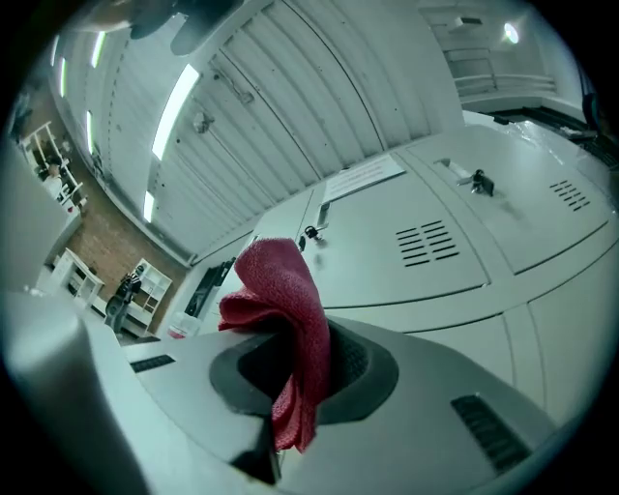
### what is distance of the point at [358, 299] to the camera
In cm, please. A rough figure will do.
16 centimeters

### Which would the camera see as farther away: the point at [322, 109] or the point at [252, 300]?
the point at [322, 109]

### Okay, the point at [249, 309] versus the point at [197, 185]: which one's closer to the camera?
the point at [249, 309]

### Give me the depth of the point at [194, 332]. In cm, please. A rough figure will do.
113 centimeters

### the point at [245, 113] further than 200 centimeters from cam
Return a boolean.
false

